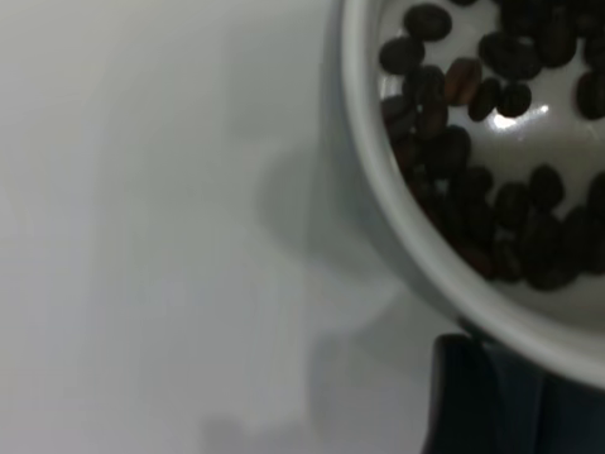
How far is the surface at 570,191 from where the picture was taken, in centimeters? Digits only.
18.8
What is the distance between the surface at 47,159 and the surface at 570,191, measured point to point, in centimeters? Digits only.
13.2
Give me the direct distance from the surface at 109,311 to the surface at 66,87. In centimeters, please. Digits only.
5.8
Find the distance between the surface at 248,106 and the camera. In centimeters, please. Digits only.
18.8
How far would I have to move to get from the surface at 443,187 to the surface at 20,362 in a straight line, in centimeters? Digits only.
11.7
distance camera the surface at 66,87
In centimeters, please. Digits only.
20.0
